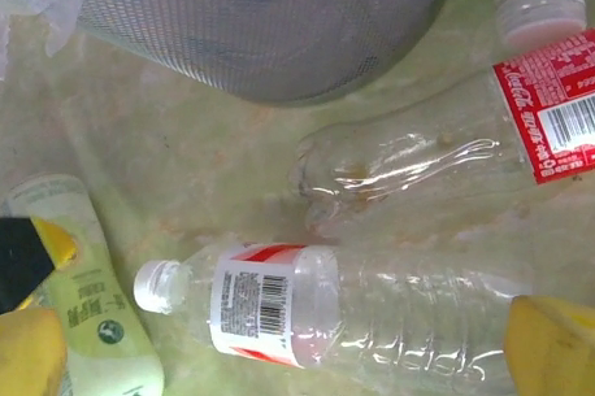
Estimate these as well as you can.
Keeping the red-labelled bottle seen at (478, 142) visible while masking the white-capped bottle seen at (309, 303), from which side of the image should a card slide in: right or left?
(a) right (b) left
(b)
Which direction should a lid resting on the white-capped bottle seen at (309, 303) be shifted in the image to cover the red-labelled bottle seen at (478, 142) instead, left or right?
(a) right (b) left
(a)
